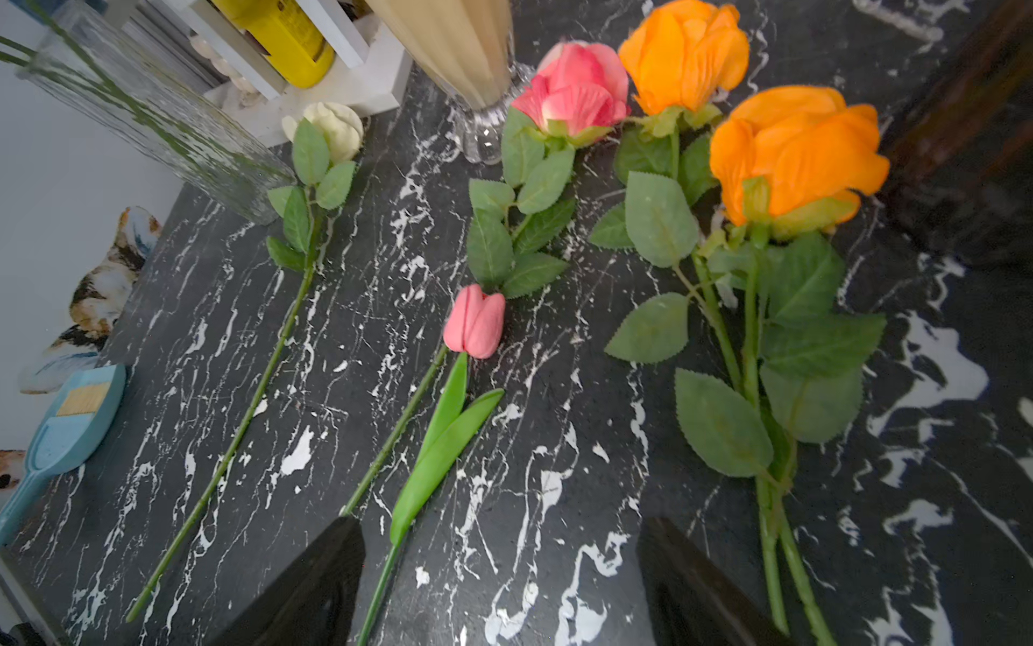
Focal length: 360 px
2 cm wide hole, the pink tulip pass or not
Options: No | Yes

No

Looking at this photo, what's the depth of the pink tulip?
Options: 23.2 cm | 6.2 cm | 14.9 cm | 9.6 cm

23.2 cm

